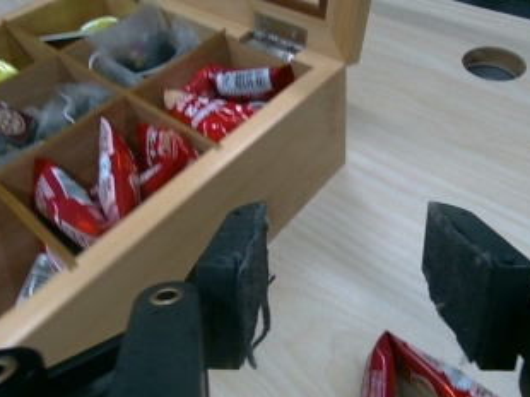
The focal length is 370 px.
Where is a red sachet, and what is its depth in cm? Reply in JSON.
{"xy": [64, 202], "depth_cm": 15.2}
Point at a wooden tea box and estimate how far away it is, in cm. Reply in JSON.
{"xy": [276, 159], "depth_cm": 18.2}
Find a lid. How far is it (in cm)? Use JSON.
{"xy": [334, 19], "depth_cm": 18.5}
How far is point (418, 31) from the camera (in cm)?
34.4
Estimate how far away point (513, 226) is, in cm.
21.2
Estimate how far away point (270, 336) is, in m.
0.18
